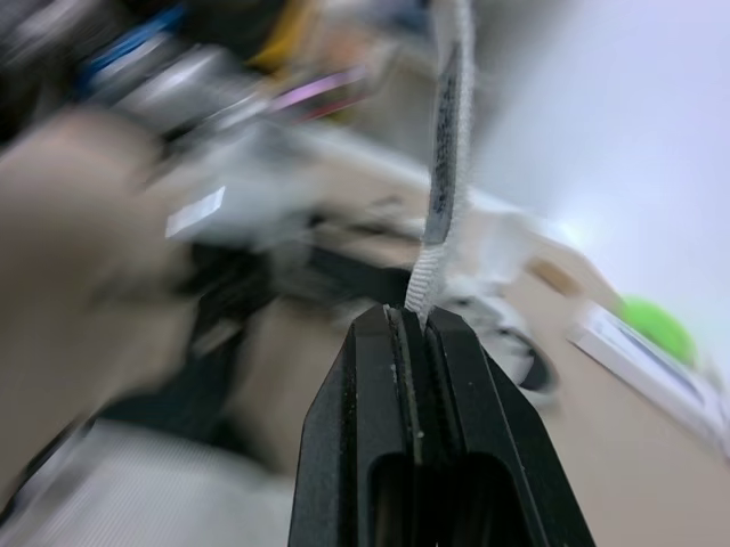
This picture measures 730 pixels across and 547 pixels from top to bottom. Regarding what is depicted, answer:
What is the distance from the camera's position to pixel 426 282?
89 mm

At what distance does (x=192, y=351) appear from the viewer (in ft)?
0.77

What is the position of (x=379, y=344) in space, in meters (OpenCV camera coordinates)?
(0.002, 0.012, 0.074)

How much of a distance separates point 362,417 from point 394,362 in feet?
0.04

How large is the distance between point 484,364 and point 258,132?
200 millimetres

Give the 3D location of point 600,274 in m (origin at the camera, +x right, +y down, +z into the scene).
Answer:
(0.408, 0.001, 0.773)

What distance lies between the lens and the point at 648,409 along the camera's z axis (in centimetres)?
46.3

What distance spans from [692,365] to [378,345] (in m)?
0.63

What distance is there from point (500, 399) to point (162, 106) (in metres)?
0.25

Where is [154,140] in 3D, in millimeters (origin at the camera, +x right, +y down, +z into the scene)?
(-123, -77, 258)

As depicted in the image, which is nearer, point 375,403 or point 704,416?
point 375,403

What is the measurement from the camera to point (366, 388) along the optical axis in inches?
2.59

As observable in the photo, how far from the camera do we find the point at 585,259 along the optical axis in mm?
798

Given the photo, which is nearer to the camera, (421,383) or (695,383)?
(421,383)

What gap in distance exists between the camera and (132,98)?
244 mm

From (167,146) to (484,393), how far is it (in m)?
0.25

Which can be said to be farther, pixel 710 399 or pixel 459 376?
pixel 710 399

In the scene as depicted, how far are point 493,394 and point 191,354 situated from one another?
0.20 m

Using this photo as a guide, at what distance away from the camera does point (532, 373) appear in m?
0.39

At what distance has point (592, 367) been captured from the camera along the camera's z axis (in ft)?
1.58

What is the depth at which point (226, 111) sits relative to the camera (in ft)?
0.77

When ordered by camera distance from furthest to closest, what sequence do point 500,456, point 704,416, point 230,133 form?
point 704,416 > point 230,133 > point 500,456

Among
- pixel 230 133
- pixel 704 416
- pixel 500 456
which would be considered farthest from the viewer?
pixel 704 416
